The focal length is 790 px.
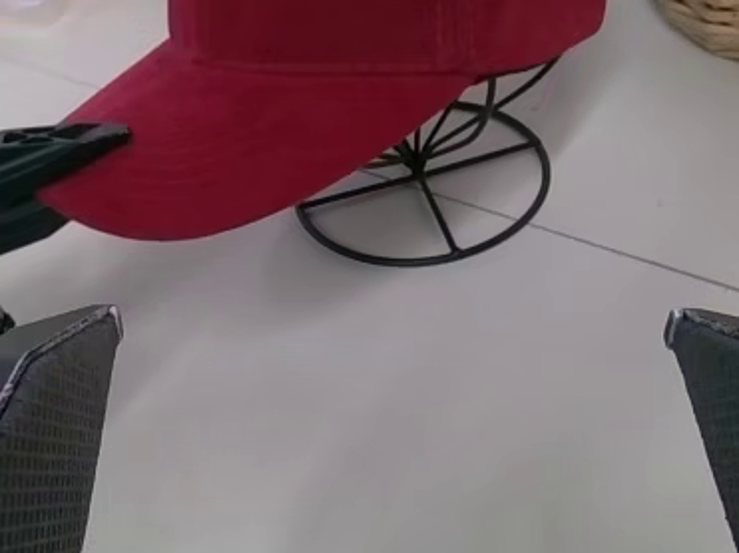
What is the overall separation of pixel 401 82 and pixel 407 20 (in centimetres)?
2.1

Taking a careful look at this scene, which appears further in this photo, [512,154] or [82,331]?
[512,154]

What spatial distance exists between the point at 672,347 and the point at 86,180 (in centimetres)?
20.7

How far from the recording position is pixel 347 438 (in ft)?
0.995

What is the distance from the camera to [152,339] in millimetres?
351

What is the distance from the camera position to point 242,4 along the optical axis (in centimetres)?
28.6

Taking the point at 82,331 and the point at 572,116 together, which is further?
the point at 572,116

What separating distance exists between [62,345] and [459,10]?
0.768 feet

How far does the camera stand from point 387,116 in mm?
281

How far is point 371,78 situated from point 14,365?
0.232 meters

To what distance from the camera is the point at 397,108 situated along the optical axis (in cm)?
28.2

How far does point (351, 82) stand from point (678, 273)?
160 mm

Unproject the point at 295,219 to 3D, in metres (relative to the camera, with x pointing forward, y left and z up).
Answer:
(0.395, 0.038, 0.029)

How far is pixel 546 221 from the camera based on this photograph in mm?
372

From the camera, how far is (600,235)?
1.190 feet

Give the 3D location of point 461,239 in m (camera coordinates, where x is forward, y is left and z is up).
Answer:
(0.372, -0.041, 0.017)

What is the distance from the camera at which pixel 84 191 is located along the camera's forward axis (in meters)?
0.259

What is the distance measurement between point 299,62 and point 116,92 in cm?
7.1

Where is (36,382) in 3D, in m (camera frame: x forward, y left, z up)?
(0.073, 0.032, -0.010)

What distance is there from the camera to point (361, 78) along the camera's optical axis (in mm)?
287
